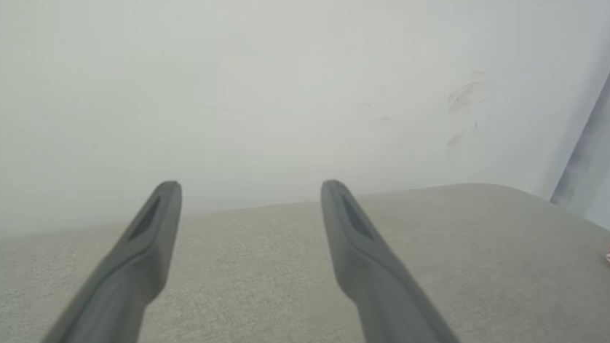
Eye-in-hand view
Q: Depth to the white wall at <161, 47>, please.
[A] 208.1 cm
[B] 44.9 cm
[C] 20.9 cm
[D] 96.7 cm
A: B
Q: What's the z-distance of the spot at pixel <257, 124> from the camera?
[A] 29.3 cm
[B] 56.2 cm
A: B
Q: How far into the scene is the spot at pixel <18, 9>, counting from the camera?
[A] 35.8 cm
[B] 52.9 cm
A: A
Q: Camera-to-spot at pixel <376, 178> range?
[A] 52.9 cm
[B] 74.2 cm
A: B
Q: What's the z-distance of the spot at pixel <74, 208> from the camera?
[A] 47.1 cm
[B] 80.3 cm
A: A
Q: Say the depth of the spot at pixel <544, 111>.
[A] 90.0 cm
[B] 147.4 cm
[C] 241.3 cm
[D] 55.0 cm
A: A
